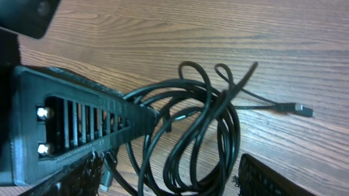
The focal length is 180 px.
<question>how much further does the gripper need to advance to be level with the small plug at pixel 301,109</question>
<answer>About 6.0 in.</answer>
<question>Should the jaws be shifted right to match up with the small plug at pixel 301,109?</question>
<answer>Yes.</answer>
